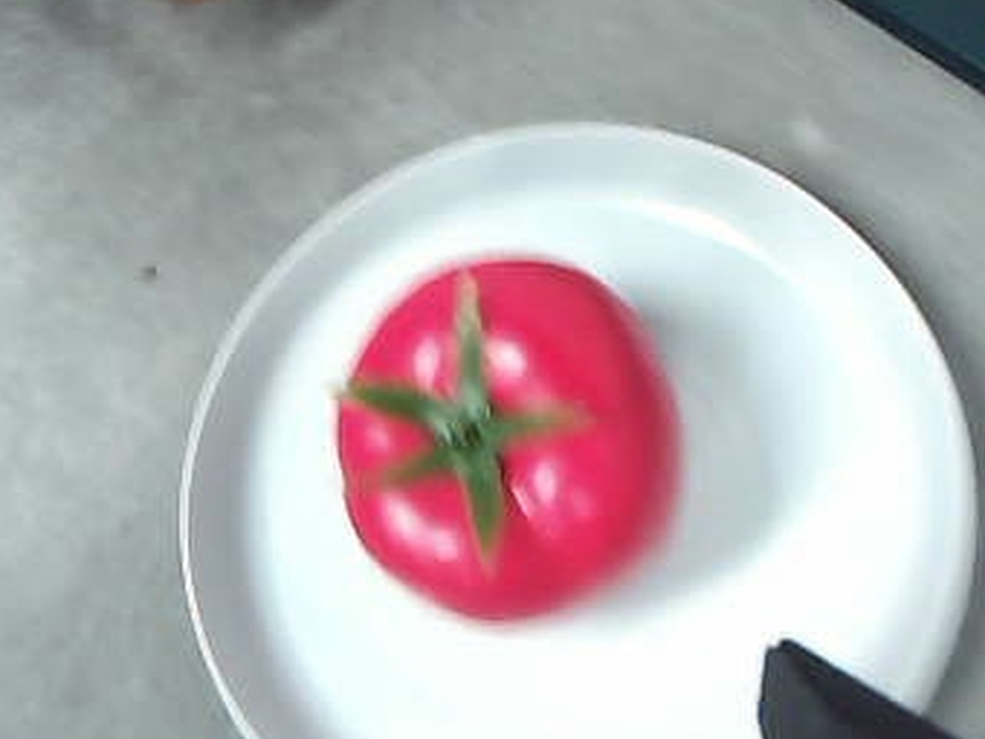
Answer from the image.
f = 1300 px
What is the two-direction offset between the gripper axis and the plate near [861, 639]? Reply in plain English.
The alignment correction needed for the plate near [861, 639] in the gripper's frame is 0.108 meters right and 0.085 meters down.
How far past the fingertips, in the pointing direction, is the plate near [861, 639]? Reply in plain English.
Close to 0.141 meters.
